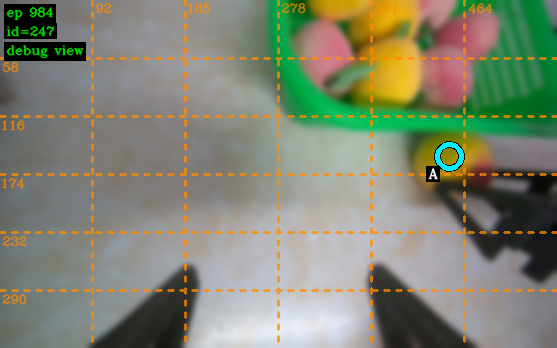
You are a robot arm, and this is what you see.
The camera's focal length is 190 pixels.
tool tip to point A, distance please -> 9.4 inches.
